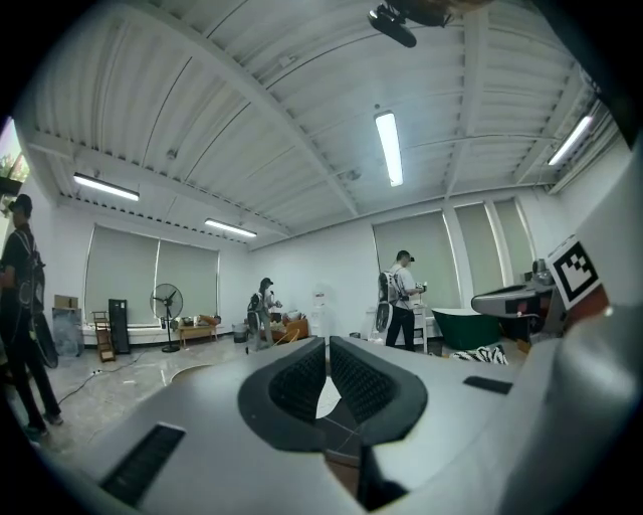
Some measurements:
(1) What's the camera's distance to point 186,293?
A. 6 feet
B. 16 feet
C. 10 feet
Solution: C
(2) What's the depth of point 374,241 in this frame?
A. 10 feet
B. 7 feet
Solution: A
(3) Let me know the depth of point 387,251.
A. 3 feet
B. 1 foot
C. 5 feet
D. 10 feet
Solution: D
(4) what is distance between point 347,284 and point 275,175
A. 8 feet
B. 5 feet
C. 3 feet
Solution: A
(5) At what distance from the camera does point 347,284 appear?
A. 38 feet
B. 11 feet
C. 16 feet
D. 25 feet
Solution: B
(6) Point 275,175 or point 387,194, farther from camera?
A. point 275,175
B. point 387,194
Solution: B
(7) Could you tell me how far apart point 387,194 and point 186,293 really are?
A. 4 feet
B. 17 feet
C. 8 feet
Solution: B
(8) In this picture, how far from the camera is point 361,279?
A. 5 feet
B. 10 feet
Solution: B
